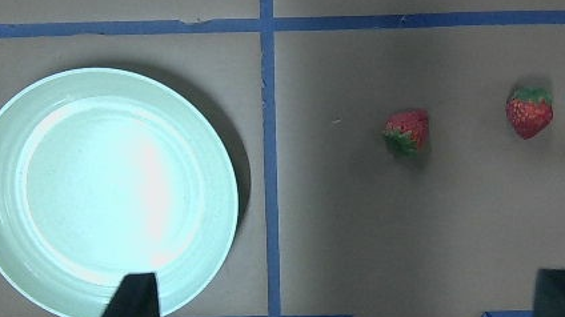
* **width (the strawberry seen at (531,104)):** 3.0 centimetres.
